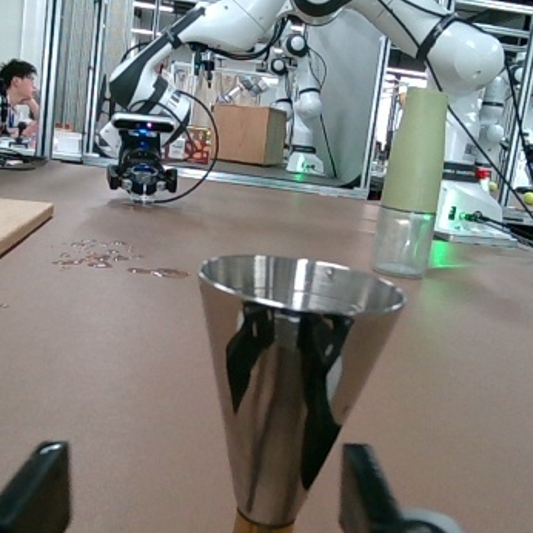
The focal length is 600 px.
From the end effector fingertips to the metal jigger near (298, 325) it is 71 millimetres.
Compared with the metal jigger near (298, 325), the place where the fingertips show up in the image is lower.
